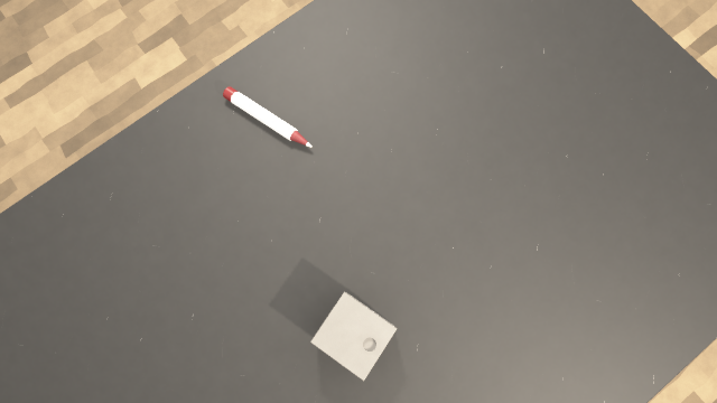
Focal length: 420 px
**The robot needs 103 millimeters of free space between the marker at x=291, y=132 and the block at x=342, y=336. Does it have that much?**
Yes.

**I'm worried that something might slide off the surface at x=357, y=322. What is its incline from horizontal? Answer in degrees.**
0°.

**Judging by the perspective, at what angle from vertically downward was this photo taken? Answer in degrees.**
13°.

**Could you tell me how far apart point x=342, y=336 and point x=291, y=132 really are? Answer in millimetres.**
246 millimeters.

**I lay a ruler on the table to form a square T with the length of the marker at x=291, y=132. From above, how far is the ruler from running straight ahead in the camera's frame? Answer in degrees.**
34°.

